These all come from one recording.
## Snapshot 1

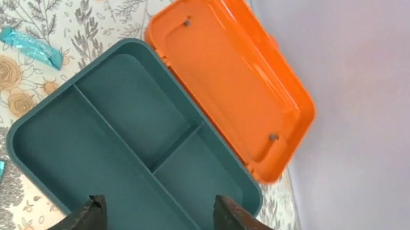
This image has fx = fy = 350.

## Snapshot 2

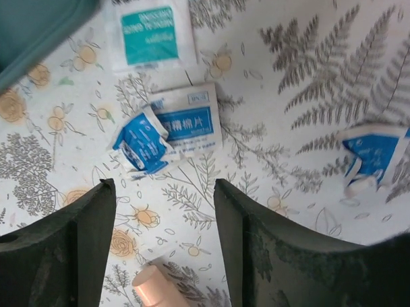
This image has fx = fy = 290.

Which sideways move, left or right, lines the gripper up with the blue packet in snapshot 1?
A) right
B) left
B
